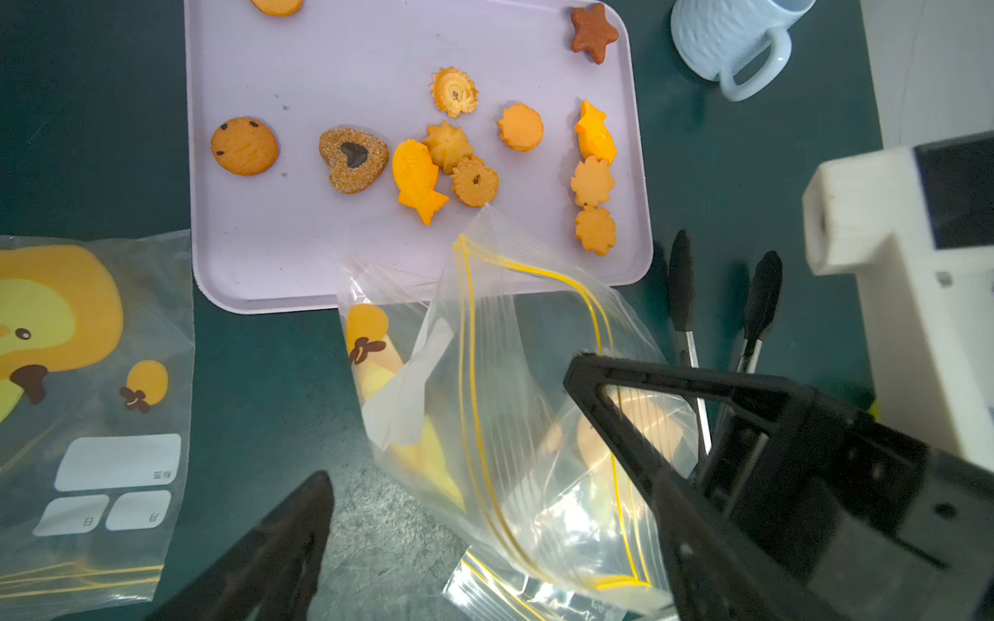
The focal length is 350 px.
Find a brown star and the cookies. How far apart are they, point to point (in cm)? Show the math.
Brown star: at (593, 32), depth ≈ 33.6 cm
Cookies: at (446, 145), depth ≈ 29.2 cm
Offset in the image plane ≈ 18.2 cm
Depth offset = 33.6 - 29.2 = 4.4 cm
Distance = √(offset in the image plane² + depth offset²) = √(18.2² + 4.4²) = 18.7 cm
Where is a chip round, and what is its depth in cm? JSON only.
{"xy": [245, 145], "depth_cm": 25.8}
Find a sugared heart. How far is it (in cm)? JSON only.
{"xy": [352, 159], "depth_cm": 27.6}
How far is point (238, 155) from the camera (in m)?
0.257
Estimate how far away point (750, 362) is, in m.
0.349
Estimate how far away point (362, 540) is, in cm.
26.1
